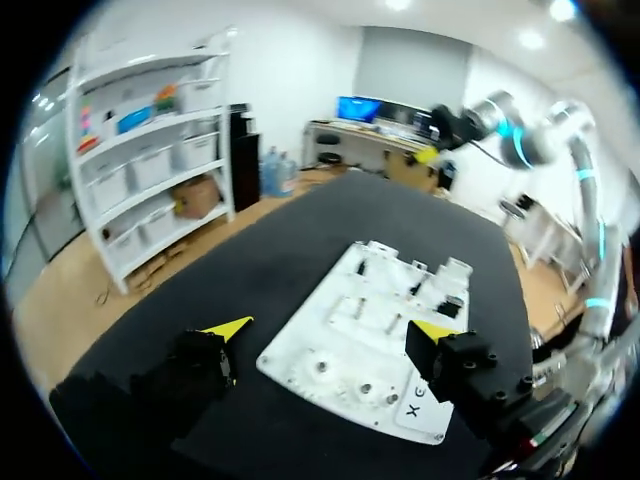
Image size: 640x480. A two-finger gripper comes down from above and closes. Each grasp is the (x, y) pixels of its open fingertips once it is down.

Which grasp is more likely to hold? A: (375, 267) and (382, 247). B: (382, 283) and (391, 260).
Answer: A

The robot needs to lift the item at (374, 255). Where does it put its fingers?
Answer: [[360, 252], [398, 262]]

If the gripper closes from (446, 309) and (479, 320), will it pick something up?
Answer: No

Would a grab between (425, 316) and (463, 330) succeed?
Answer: No

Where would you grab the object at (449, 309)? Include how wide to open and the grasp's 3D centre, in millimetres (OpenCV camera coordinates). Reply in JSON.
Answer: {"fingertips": [[427, 304], [463, 318]], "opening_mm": 70, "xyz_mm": [185, 107, 286]}

